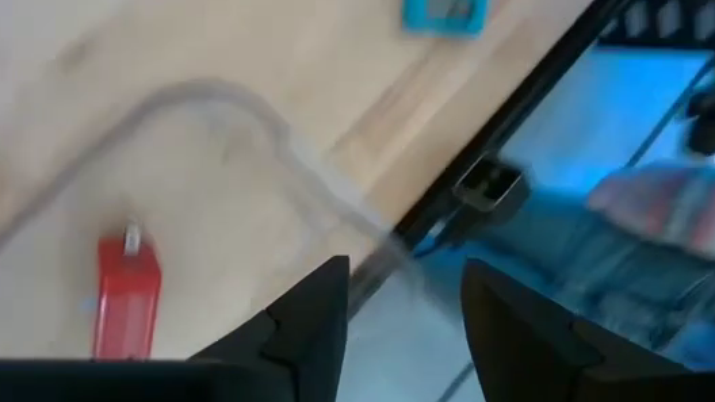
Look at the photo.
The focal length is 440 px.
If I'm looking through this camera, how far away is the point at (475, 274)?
Close to 9 centimetres.
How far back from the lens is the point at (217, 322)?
Close to 30 centimetres.
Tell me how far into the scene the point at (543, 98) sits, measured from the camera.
It's about 41 centimetres away.
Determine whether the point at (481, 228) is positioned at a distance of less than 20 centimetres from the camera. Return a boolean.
false
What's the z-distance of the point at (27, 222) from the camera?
Somewhere near 22 centimetres.
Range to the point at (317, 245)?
Approximately 33 centimetres.
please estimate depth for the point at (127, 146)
It's 24 centimetres away.
